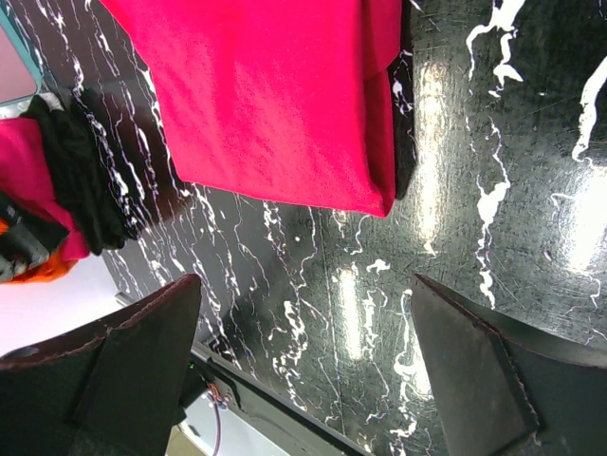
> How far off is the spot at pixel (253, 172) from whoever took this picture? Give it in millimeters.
275 mm
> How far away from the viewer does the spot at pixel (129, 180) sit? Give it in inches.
19.6 in
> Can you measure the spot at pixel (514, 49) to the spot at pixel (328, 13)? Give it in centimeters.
9.0 cm
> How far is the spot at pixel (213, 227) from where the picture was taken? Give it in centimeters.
41.9 cm
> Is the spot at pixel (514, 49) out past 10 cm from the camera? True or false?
true
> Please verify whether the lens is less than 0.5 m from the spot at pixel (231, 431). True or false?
false
